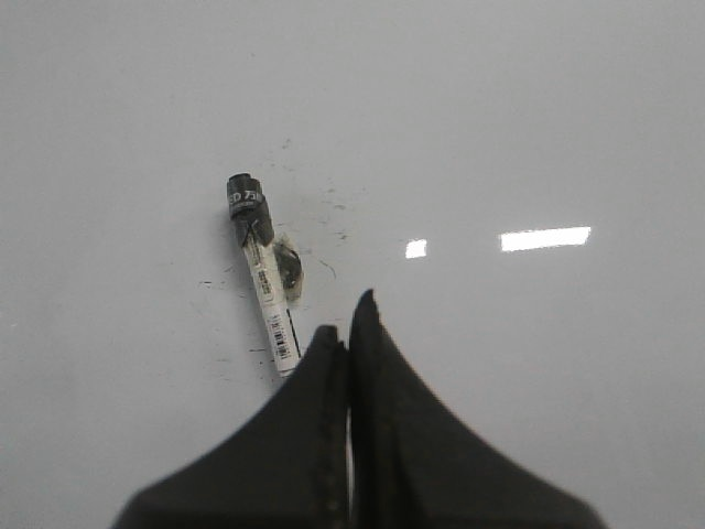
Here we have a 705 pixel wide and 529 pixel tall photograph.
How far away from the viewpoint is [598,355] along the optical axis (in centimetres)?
31.5

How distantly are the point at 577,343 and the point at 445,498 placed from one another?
287 mm

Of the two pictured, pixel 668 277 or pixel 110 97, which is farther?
pixel 110 97

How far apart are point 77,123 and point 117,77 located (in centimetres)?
3.9

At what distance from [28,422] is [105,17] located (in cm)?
25.7

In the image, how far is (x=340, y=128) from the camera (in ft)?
1.120

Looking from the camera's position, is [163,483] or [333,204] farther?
[333,204]

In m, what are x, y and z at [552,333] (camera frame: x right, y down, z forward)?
(0.117, 0.055, 0.319)

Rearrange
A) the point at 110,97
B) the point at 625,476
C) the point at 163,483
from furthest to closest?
1. the point at 110,97
2. the point at 625,476
3. the point at 163,483

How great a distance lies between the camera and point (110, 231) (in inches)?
13.19

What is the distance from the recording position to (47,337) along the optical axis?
32.9 centimetres

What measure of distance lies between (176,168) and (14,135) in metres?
0.108

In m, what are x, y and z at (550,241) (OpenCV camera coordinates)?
(0.118, 0.001, 0.325)

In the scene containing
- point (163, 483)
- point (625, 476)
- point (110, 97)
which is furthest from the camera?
point (110, 97)

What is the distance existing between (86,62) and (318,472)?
36.1 cm

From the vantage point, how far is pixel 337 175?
0.338 m

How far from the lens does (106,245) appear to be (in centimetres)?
33.4

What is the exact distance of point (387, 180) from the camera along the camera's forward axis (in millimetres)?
336

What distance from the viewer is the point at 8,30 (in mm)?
357

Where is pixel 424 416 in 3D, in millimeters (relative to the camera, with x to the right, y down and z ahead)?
(11, 27, 82)

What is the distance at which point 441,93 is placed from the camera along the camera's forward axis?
0.341 metres

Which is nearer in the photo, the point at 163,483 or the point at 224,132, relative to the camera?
the point at 163,483

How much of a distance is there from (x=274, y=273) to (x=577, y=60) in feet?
0.748
